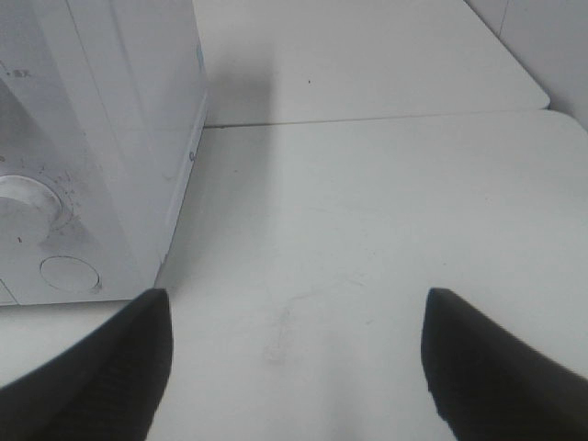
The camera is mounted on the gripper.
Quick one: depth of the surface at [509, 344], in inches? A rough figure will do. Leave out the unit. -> 4
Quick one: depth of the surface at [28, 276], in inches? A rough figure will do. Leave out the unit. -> 12
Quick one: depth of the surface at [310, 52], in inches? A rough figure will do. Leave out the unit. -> 26
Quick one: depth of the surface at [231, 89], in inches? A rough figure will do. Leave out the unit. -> 23
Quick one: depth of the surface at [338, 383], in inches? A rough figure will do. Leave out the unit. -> 11
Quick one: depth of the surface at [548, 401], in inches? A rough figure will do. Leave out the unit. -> 3
